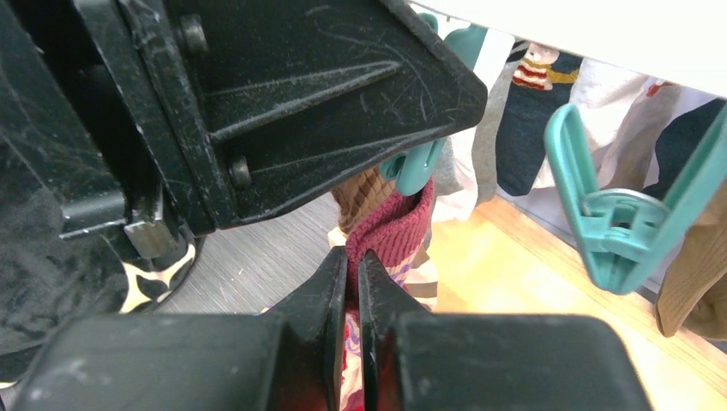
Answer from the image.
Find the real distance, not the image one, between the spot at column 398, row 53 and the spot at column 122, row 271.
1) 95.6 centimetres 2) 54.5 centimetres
2) 54.5 centimetres
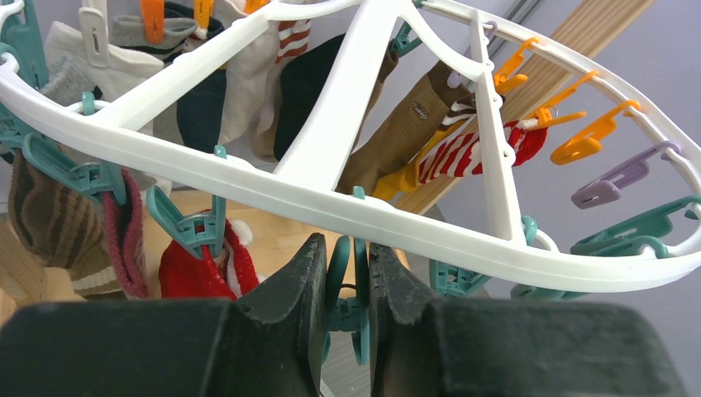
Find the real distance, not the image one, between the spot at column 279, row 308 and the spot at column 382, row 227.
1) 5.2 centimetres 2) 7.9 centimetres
1) 5.2 centimetres
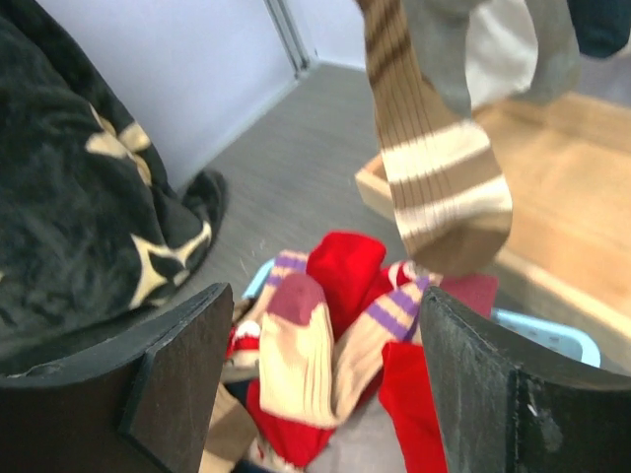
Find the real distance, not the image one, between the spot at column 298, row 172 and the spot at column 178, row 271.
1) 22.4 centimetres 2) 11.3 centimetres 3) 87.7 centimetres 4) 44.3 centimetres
1) 22.4 centimetres
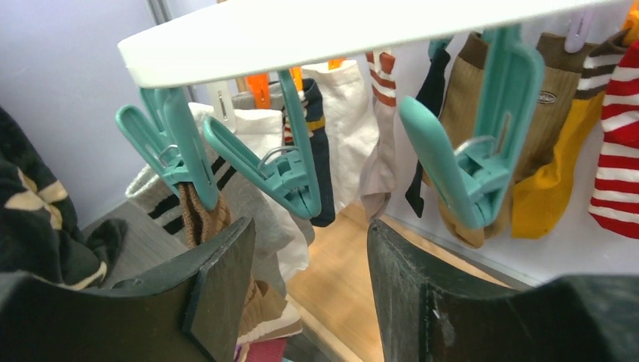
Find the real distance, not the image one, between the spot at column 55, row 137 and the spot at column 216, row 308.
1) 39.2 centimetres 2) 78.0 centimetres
2) 78.0 centimetres
